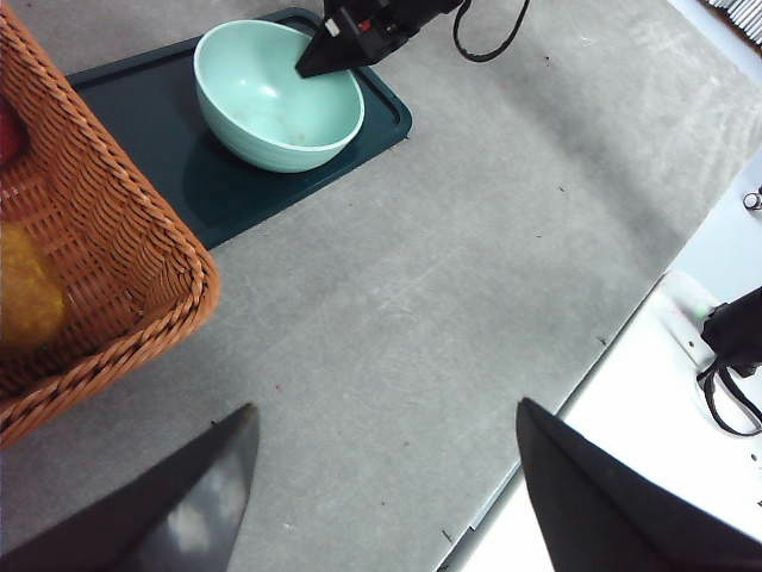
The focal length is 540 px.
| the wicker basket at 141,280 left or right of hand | Left |
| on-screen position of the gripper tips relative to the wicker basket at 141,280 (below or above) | Below |
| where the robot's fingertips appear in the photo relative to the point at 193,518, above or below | Above |
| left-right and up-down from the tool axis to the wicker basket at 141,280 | Left 14.8 centimetres, down 3.8 centimetres |
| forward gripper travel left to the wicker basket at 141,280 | 19.6 centimetres |
